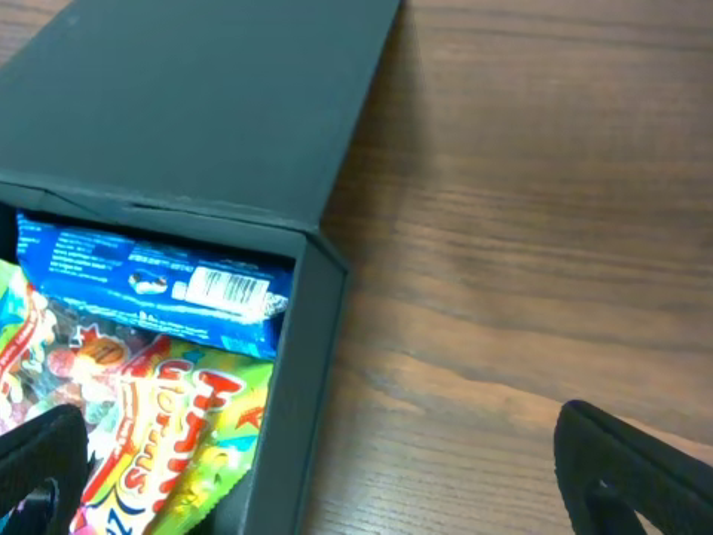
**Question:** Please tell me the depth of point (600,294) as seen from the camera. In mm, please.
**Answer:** about 232 millimeters

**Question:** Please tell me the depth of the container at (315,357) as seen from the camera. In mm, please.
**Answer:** about 209 millimeters

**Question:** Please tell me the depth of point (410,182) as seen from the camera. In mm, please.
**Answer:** about 254 millimeters

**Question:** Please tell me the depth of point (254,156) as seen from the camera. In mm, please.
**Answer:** about 193 millimeters

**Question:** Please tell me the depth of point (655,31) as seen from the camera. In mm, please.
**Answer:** about 249 millimeters

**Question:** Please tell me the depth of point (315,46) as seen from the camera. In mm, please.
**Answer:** about 236 millimeters

